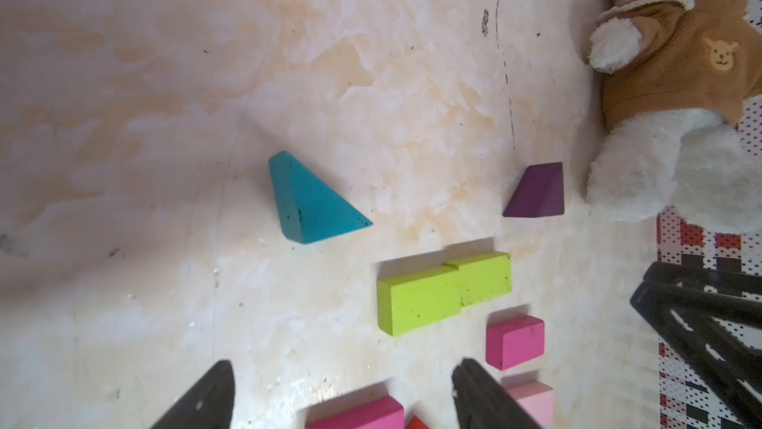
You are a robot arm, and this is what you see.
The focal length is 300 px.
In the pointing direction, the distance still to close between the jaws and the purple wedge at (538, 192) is 16.3 centimeters.
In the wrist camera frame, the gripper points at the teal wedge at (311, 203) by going up.
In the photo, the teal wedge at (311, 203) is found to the left of the gripper.
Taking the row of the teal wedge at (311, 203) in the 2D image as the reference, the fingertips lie below it.
